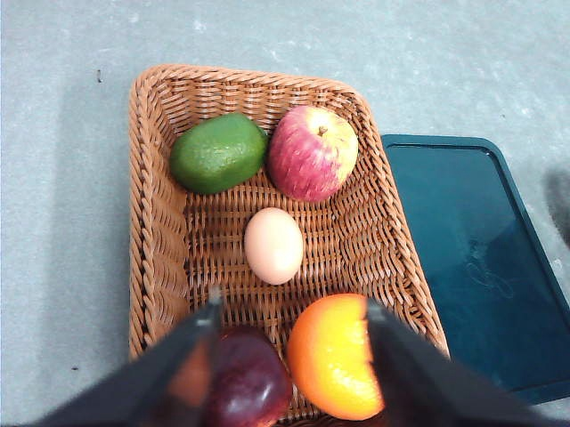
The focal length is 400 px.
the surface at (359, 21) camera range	20.6 in.
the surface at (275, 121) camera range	14.6 in.
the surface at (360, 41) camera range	19.9 in.
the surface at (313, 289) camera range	12.8 in.
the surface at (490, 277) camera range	15.3 in.
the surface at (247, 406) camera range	8.6 in.
